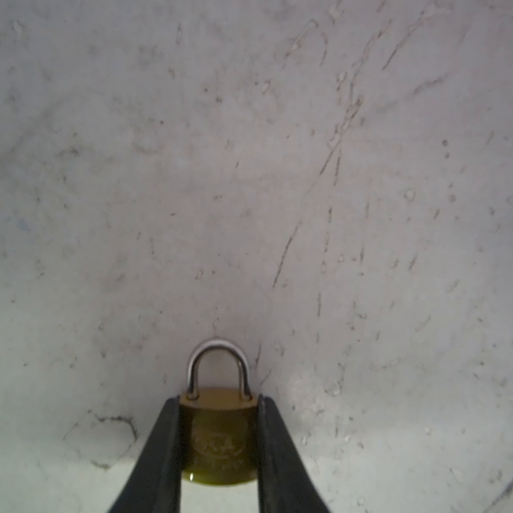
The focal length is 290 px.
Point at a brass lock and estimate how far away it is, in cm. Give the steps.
Position in the image: (217, 412)
Edges: (181, 412), (256, 411)
Apparent size = √((256 − 181)² + (412 − 411)²) = 75 px
Physical size ≈ 2.3 cm
Distance from the camera = focal length × physical size / apparent size = 290 × 2.3 / 75 = 8.9 cm
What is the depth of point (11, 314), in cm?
9.5
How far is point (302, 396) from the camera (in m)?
0.100
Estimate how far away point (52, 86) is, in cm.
8.8
